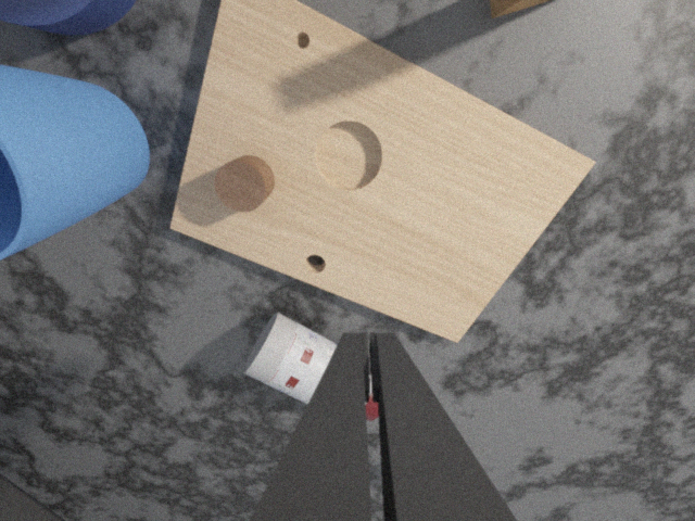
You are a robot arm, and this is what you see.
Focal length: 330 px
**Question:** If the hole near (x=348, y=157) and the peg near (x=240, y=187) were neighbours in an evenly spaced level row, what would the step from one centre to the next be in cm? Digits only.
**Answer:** 6

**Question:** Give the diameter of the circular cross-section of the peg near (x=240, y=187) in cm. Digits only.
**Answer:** 3

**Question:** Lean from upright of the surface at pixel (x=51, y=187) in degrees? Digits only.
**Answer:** 1

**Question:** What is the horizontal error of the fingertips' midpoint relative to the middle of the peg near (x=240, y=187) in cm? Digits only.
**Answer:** 7

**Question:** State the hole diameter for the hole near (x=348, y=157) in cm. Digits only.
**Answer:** 4

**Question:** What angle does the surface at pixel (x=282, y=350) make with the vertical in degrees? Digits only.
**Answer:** 44

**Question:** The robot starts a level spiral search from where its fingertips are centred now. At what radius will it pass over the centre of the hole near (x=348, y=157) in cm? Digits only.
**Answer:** 4

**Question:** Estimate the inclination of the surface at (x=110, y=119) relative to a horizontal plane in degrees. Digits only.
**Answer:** 85

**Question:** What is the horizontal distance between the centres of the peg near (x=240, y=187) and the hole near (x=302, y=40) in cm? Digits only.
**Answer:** 7

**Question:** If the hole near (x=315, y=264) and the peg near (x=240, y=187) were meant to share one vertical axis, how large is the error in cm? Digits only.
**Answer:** 6

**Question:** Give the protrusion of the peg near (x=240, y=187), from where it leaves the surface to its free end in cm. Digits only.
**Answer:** 2

